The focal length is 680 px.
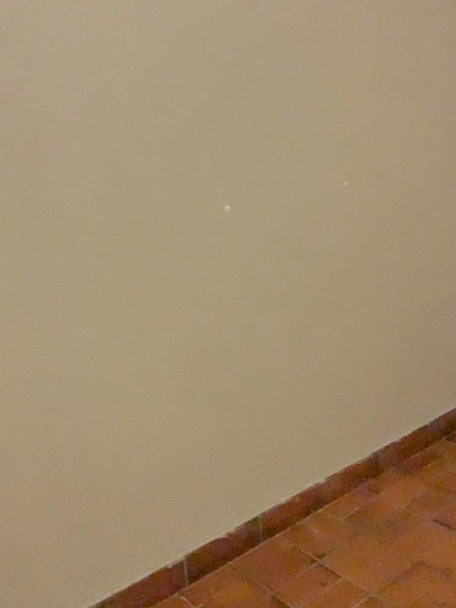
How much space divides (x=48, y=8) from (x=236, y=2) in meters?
0.57

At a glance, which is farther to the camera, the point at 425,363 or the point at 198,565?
the point at 425,363

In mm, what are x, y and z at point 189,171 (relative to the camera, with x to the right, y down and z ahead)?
(-105, -357, 1823)

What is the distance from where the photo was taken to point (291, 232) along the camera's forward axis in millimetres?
2103

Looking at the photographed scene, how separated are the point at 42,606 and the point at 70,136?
1.20 metres

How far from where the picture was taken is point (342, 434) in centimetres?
244

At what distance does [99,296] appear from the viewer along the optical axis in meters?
1.71

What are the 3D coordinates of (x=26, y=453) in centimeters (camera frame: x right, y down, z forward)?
(-49, 36, 165)

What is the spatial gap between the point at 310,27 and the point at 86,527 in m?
1.56

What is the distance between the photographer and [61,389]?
1.68 meters

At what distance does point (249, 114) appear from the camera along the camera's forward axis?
1923 millimetres

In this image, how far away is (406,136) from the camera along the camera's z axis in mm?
2372

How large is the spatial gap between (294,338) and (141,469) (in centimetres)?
65

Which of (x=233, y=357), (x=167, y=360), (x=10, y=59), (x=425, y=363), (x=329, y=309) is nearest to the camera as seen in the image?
(x=10, y=59)

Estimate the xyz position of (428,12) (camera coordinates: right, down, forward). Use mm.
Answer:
(694, -1009, 2346)

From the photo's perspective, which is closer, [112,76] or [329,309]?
[112,76]

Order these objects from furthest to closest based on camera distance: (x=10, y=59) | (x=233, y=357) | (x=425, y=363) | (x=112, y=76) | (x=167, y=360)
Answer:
(x=425, y=363), (x=233, y=357), (x=167, y=360), (x=112, y=76), (x=10, y=59)

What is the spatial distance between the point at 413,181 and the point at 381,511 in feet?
3.76

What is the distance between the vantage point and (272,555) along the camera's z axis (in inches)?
84.9

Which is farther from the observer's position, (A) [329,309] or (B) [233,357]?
(A) [329,309]

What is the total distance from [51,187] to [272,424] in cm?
106

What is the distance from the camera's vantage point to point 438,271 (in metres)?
2.63

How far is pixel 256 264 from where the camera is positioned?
204 cm
